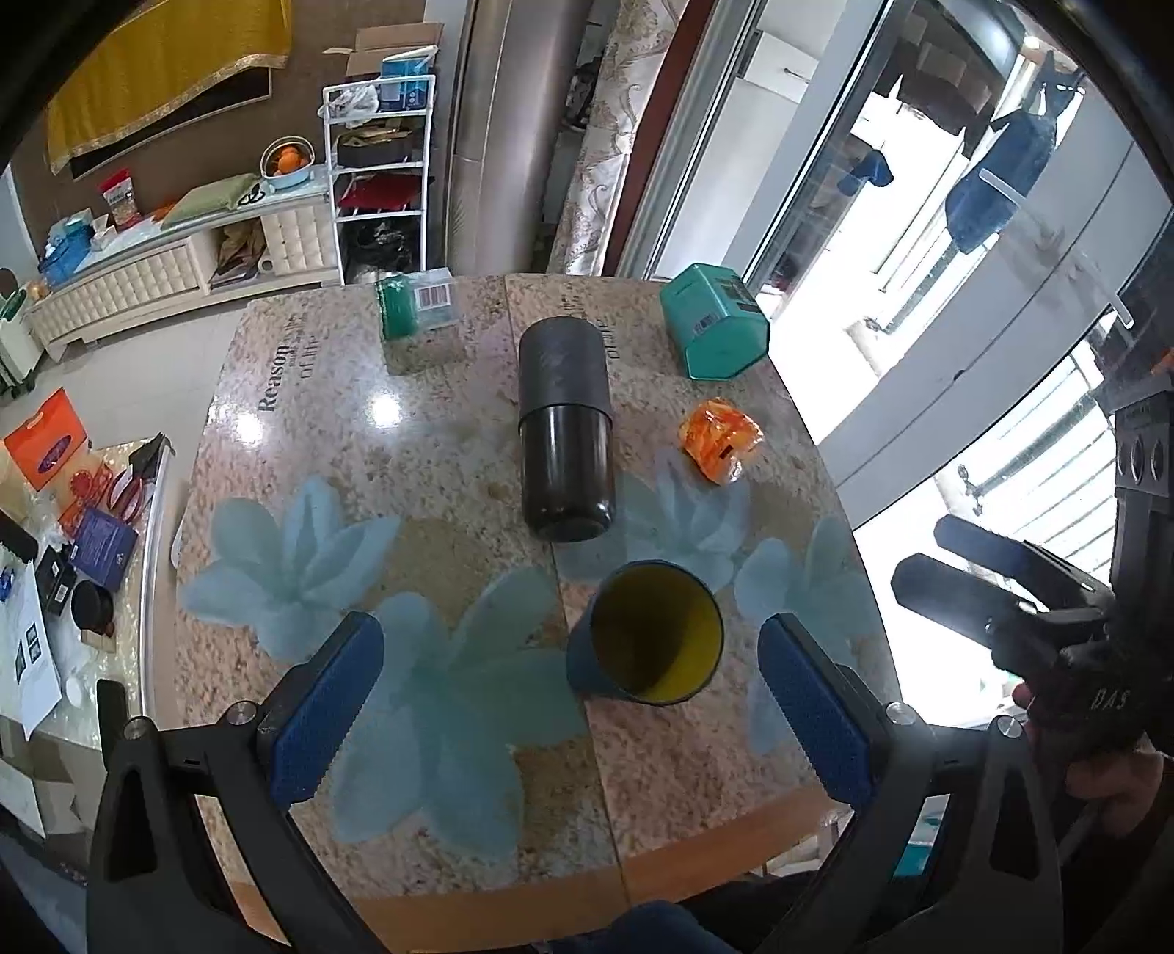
Turning the picture a quarter turn counterclockwise, is the cup then above or below the green bottle at (414, 307)?
(A) below (B) above
B
Tap the green bottle at (414, 307) on its left side, camera view. Does the green bottle at (414, 307) end up closer or farther, relative to the cup?
(A) closer (B) farther
A
